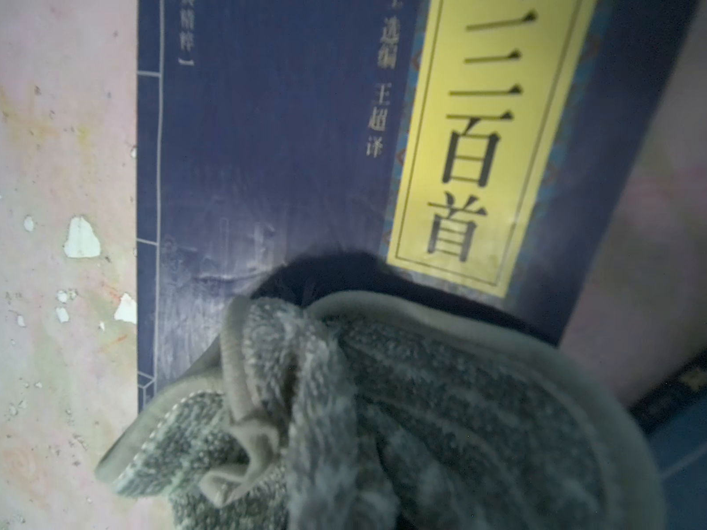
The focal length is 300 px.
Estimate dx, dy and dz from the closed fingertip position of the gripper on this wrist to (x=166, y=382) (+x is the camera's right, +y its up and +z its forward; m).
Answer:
(-0.074, 0.008, 0.021)

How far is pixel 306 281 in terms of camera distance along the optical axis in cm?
9.2

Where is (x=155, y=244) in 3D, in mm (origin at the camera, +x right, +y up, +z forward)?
(-74, 7, 105)

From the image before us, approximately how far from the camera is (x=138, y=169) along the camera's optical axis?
0.103 meters

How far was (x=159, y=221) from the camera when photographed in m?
0.103

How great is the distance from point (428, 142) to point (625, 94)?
0.038m

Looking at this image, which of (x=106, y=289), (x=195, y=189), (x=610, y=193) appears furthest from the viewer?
(x=106, y=289)

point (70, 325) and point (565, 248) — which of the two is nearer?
point (565, 248)

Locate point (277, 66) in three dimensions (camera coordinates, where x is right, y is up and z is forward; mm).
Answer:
(-22, 52, 83)

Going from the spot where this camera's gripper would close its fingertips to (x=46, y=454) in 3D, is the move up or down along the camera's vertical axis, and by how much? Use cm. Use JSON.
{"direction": "down", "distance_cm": 4.2}

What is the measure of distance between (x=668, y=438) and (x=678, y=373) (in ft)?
0.052

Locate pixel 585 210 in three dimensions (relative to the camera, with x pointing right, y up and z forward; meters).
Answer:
(0.052, 0.011, 0.071)

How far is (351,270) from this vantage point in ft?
0.287

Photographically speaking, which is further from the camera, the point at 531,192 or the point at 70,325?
the point at 70,325

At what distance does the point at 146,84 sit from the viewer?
0.315 ft

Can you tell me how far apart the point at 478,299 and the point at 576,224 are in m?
0.026

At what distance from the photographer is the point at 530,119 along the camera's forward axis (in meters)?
0.069

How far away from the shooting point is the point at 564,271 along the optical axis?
0.075m

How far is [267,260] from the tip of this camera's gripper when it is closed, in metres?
0.059

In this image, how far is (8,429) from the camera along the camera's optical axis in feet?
0.481

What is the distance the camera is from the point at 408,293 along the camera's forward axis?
0.279 feet

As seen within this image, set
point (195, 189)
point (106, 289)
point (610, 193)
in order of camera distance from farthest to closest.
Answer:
point (106, 289)
point (195, 189)
point (610, 193)

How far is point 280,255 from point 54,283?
0.117 metres

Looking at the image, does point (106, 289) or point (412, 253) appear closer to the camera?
point (412, 253)

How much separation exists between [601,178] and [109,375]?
0.606 feet

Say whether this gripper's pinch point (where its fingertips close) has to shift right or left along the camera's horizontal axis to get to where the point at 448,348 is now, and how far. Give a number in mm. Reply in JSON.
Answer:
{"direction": "right", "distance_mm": 27}
